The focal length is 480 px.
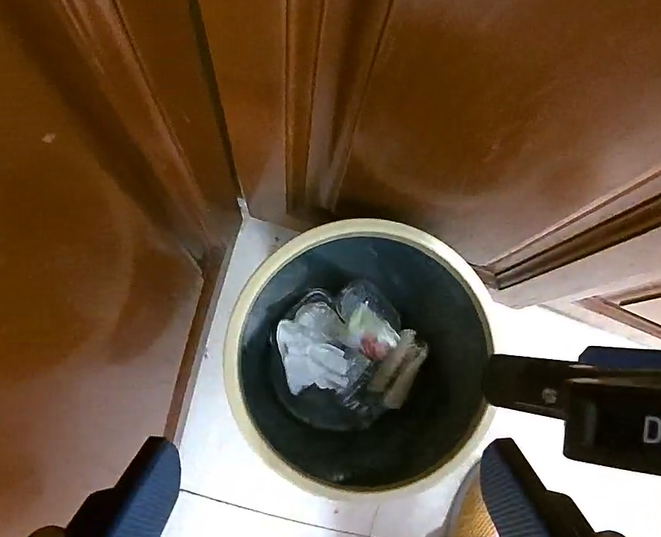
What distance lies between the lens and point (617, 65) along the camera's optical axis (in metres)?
0.179

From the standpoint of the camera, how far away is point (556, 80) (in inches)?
8.24

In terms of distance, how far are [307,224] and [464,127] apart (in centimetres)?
32.0

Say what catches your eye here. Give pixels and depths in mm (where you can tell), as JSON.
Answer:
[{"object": "bin", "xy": [250, 294], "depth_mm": 385}, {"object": "trash", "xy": [347, 350]}]

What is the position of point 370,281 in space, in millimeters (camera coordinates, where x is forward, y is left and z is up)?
(531, -44, -14)

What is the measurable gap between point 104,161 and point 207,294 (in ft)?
1.107

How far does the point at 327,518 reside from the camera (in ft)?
1.864

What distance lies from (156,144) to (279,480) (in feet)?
1.540

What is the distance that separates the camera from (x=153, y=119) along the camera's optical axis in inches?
9.42

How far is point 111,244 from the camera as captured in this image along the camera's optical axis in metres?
0.242

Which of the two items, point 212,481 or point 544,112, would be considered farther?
point 212,481

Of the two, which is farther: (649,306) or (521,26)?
(649,306)

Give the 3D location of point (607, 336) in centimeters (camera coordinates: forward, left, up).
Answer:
(64.1, -43.0, -9.4)

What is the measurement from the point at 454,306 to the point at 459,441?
0.130 m

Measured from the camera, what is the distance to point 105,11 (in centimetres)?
14.9

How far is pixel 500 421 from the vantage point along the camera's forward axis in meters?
0.608

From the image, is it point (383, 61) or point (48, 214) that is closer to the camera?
point (48, 214)

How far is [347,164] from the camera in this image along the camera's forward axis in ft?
1.271
